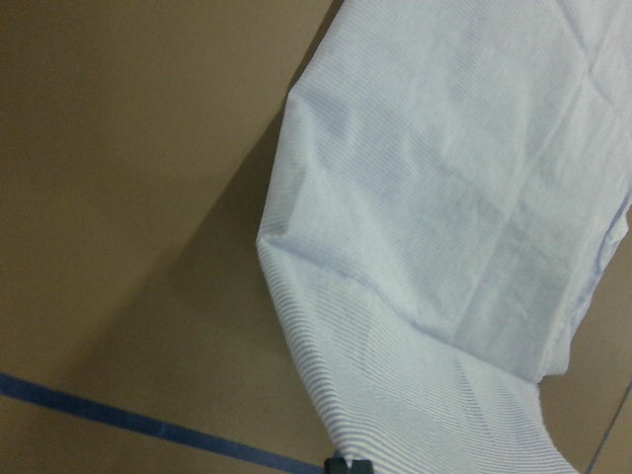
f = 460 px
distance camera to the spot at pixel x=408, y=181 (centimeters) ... 31.0
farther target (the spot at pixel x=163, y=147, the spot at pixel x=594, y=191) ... spot at pixel x=594, y=191
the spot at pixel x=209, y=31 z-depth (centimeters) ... 24.6
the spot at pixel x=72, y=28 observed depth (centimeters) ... 21.5
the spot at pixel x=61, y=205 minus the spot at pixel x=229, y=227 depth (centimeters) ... -4.1
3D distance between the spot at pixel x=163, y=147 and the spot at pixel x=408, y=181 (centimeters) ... 15.8
